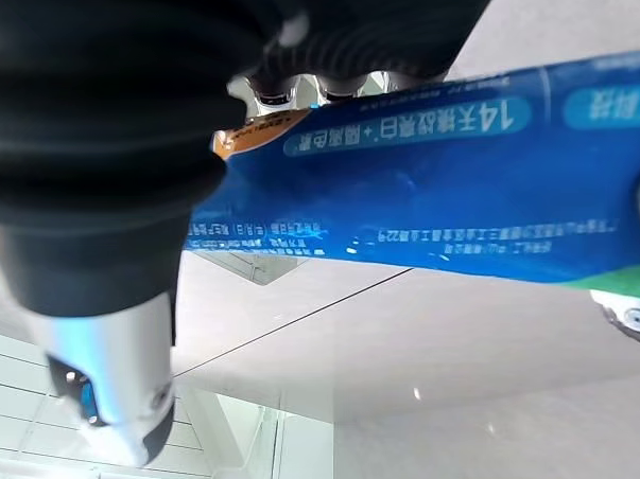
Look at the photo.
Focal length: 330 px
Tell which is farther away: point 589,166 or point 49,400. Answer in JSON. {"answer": "point 49,400"}
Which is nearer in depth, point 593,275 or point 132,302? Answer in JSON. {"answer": "point 132,302"}
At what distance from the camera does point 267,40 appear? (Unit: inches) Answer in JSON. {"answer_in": 3}
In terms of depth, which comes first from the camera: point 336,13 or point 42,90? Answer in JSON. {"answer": "point 42,90"}
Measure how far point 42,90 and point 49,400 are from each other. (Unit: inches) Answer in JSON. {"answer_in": 64}
